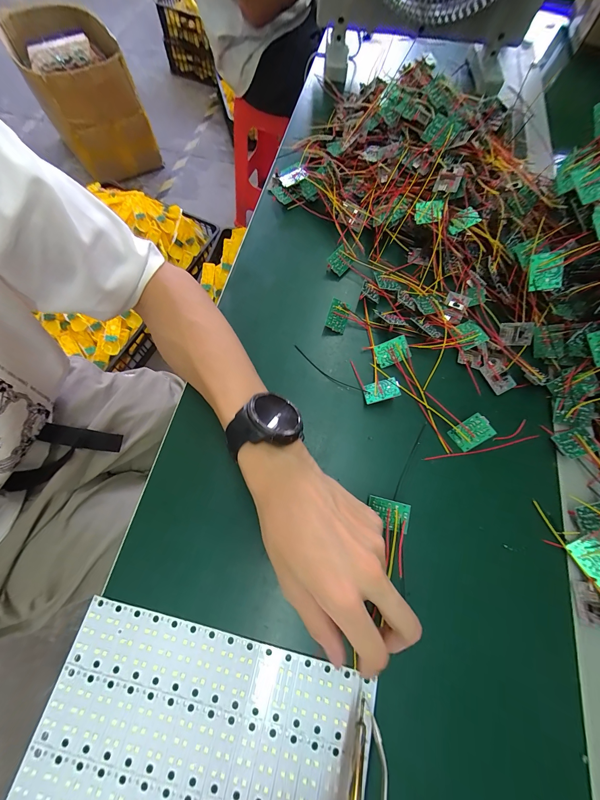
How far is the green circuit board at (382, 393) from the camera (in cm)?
29.8
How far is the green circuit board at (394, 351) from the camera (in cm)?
31.5
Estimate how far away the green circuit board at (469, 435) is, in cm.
28.8
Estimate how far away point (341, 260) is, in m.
0.355
